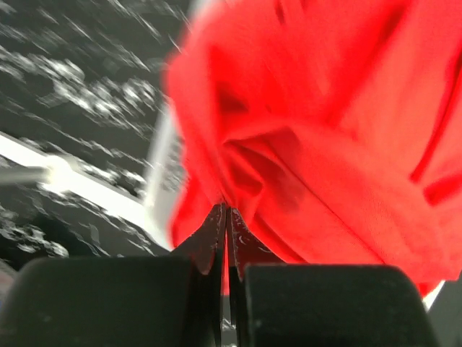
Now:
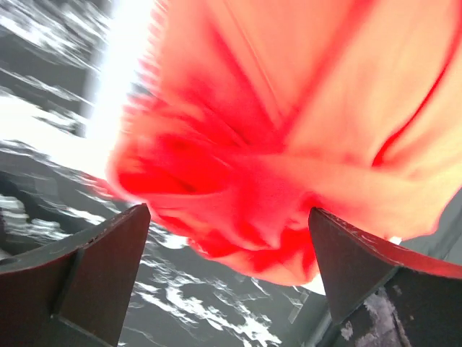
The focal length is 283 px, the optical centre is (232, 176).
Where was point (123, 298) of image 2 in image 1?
on the gripper
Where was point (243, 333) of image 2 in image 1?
out of view
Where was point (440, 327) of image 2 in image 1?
on the gripper
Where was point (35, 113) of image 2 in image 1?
[93, 170]
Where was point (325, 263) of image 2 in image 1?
on the gripper
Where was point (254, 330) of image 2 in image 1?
out of view
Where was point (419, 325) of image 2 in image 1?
on the gripper
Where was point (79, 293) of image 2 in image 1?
on the gripper
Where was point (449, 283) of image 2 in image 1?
on the gripper
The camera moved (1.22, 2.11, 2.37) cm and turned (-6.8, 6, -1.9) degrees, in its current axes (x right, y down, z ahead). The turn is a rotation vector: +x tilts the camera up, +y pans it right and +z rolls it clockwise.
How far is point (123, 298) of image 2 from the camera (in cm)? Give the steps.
Same point in image 1: it moves with the camera, so can't triangulate
Estimated depth ~ 11.6 cm
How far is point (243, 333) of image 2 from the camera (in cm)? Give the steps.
Same point in image 1: out of view, so can't triangulate
Estimated depth ~ 37.7 cm
